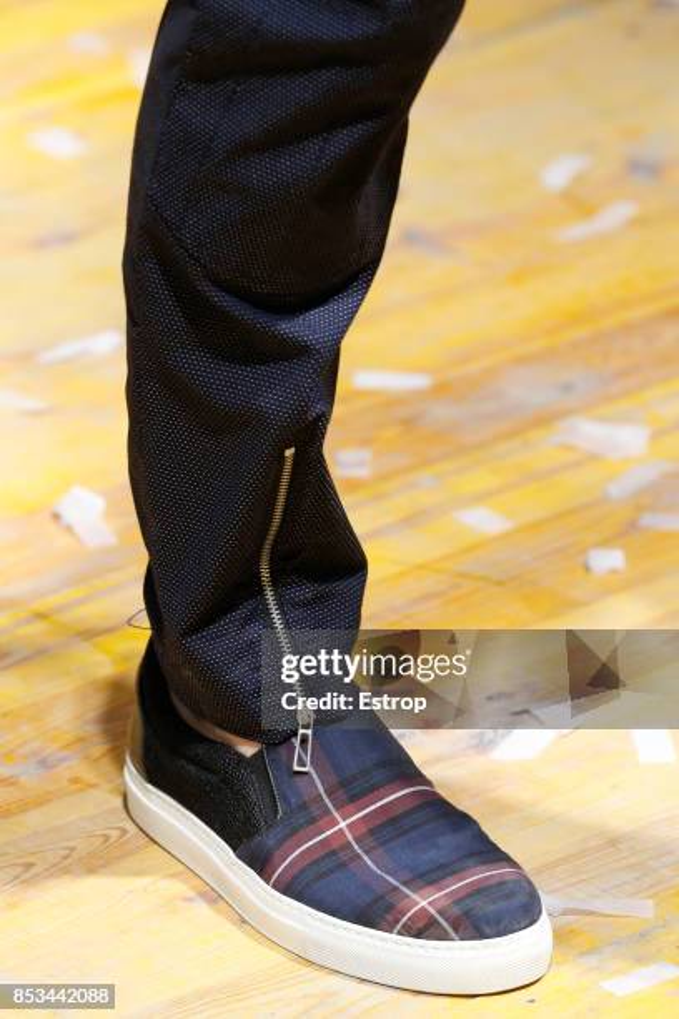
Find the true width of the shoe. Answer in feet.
0.4 feet
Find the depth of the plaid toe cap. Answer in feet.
5.1 feet
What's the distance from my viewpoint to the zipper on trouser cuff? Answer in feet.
5.1 feet
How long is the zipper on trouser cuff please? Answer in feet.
0.6 feet
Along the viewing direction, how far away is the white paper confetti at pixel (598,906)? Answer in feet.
5.1 feet
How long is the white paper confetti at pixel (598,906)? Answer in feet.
0.2 feet
